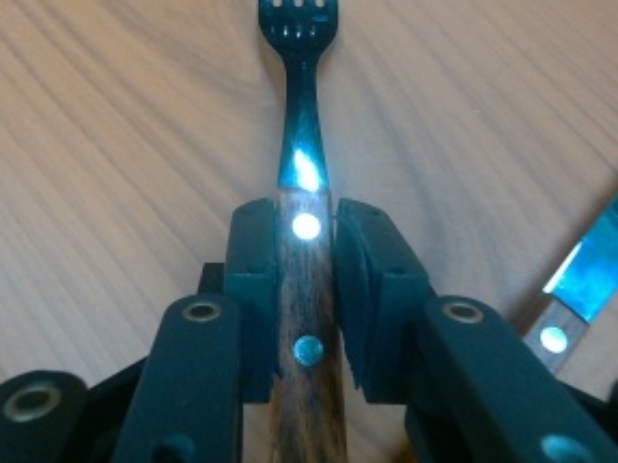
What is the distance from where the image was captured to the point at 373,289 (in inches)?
3.11

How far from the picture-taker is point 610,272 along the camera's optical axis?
12.4 cm

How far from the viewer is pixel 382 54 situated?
0.14 m

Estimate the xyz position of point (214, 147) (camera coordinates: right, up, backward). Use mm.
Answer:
(-27, 24, -129)

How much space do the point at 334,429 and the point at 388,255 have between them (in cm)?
3.4

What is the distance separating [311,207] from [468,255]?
52 millimetres

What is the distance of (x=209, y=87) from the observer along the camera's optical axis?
0.13m

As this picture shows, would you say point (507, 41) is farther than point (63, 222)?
Yes

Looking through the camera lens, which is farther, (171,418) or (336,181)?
(336,181)

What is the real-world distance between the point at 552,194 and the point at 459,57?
4.7 centimetres

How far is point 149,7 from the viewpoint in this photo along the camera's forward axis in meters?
0.14

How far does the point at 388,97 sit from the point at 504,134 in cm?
3.4

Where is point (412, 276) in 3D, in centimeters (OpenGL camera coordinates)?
(1.6, -0.7, -7.7)

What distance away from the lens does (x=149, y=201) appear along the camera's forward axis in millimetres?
125

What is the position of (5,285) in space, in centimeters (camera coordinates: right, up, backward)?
(-8.0, -1.4, -11.7)

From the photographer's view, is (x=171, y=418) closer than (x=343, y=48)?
Yes

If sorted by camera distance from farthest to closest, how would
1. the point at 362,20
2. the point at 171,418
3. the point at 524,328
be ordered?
the point at 362,20
the point at 524,328
the point at 171,418

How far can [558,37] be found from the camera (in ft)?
0.47

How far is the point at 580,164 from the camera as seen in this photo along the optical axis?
13.6 centimetres

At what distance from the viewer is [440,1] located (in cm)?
14.4

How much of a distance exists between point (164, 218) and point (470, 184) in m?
0.08

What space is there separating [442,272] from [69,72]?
119 mm

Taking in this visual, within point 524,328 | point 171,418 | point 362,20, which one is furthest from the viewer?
point 362,20
